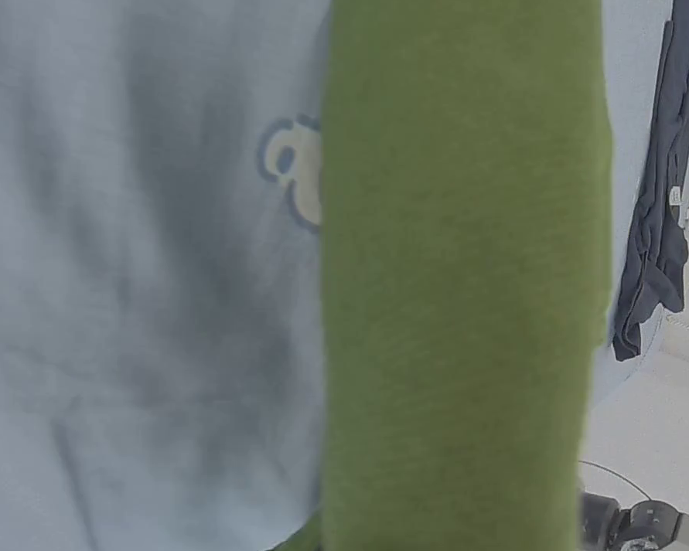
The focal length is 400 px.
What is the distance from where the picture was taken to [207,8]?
10.4 centimetres

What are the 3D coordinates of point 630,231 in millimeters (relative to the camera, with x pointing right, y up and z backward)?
(332, 48, -392)

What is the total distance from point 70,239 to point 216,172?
48mm

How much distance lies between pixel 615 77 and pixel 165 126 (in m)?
0.342

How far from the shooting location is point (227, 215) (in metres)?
0.132

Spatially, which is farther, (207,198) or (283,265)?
(283,265)

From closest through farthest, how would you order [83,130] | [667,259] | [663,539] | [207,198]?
[83,130] → [207,198] → [663,539] → [667,259]

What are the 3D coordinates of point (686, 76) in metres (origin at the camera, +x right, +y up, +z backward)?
(0.453, 0.270, -0.377)

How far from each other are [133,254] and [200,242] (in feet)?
0.070

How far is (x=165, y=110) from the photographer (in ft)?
0.359

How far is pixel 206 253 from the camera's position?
0.132 m

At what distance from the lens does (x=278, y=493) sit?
0.187 m

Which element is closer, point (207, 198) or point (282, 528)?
point (207, 198)

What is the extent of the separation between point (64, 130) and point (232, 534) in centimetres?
18.1

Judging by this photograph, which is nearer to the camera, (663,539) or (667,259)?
(663,539)

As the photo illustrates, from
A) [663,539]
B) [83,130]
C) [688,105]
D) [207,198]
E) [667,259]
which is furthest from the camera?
[667,259]

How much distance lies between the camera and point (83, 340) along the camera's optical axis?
0.117 metres

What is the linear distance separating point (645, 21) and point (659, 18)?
5.9 cm

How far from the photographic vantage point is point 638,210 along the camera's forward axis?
381mm

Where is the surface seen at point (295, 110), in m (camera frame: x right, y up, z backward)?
(-0.018, 0.056, -0.132)

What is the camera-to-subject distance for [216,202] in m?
0.128

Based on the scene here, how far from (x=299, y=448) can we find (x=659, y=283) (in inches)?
21.76

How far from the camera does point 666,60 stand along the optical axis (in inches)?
13.01
